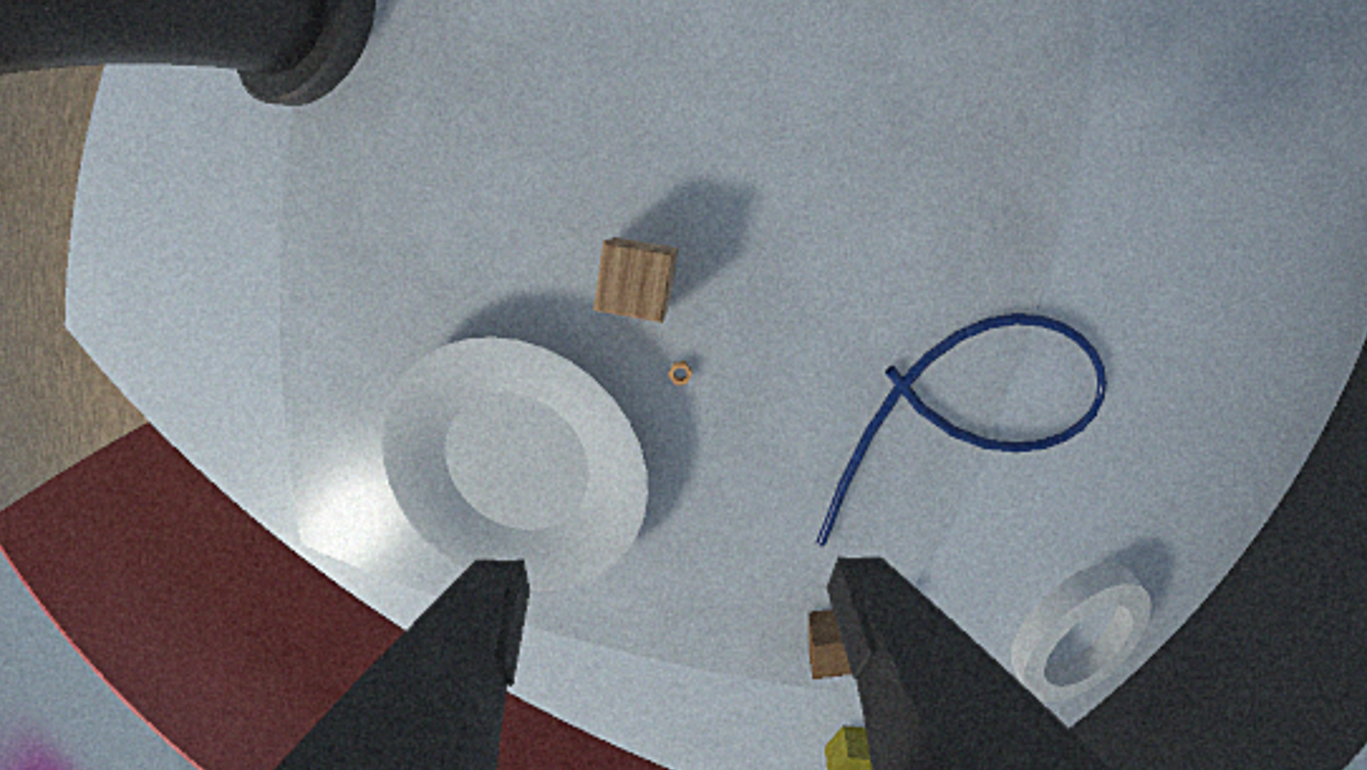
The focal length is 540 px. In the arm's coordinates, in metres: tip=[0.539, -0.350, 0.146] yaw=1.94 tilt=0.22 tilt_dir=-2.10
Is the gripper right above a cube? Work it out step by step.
Cube: pixel (636, 278)
Spot straight below the gripper: (703, 360)
Error right in the image ≈ -0.027 m
Error up in the image ≈ 0.041 m
Image right, in the arm's axes = (cos(yaw), sin(yaw)) = (cos(1.94), sin(1.94)) = (-0.361, 0.933)
Image up, in the arm's axes = (-sin(yaw), cos(yaw)) = (-0.933, -0.361)
Move = error right × image right + error up × image up = -0.027 × (-0.361, 0.933) + 0.041 × (-0.933, -0.361) = (-0.029, -0.040) m
Target = tip + move = (0.539, -0.350) + (-0.029, -0.040) = (0.510, -0.390) m
Length of the move = √((-0.029)² + (-0.040)²) = 0.049 m
Lined up (within 0.02 m)? 0.049 ≥ 0.02, so no
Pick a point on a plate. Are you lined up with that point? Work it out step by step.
Plate: pixel (515, 460)
Spot straight below the gripper: (703, 360)
Error right in the image ≈ -0.094 m
Error up in the image ≈ -0.057 m
Image right, in the arm's axes = (cos(yaw), sin(yaw)) = (cos(1.94), sin(1.94)) = (-0.361, 0.933)
Image up, in the arm's axes = (-sin(yaw), cos(yaw)) = (-0.933, -0.361)
Move = error right × image right + error up × image up = -0.094 × (-0.361, 0.933) + (-0.057) × (-0.933, -0.361) = (0.087, -0.067) m
Target = tip + move = (0.539, -0.350) + (0.087, -0.067) = (0.626, -0.417) m
Length of the move = √(0.087² + (-0.067)²) = 0.110 m
Lined up (within 0.02 m)? 0.110 ≥ 0.02, so no
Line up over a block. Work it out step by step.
Block: pixel (826, 645)
Spot straight below the gripper: (703, 360)
Error right in the image ≈ 0.079 m
Error up in the image ≈ -0.144 m
Image right, in the arm's axes = (cos(yaw), sin(yaw)) = (cos(1.94), sin(1.94)) = (-0.361, 0.933)
Image up, in the arm's axes = (-sin(yaw), cos(yaw)) = (-0.933, -0.361)
Move = error right × image right + error up × image up = 0.079 × (-0.361, 0.933) + (-0.144) × (-0.933, -0.361) = (0.106, 0.126) m
Target = tip + move = (0.539, -0.350) + (0.106, 0.126) = (0.645, -0.224) m
Length of the move = √(0.106² + 0.126²) = 0.165 m
Lined up to begin with (within 0.02 m)? 0.165 ≥ 0.02, so no
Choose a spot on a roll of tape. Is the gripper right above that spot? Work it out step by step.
Roll of tape: pixel (1068, 609)
Spot straight below the gripper: (703, 360)
Error right in the image ≈ 0.245 m
Error up in the image ≈ -0.131 m
Image right, in the arm's axes = (cos(yaw), sin(yaw)) = (cos(1.94), sin(1.94)) = (-0.361, 0.933)
Image up, in the arm's axes = (-sin(yaw), cos(yaw)) = (-0.933, -0.361)
Move = error right × image right + error up × image up = 0.245 × (-0.361, 0.933) + (-0.131) × (-0.933, -0.361) = (0.034, 0.276) m
Target = tip + move = (0.539, -0.350) + (0.034, 0.276) = (0.573, -0.074) m
Length of the move = √(0.034² + 0.276²) = 0.278 m
Lined up (within 0.02 m)? 0.278 ≥ 0.02, so no
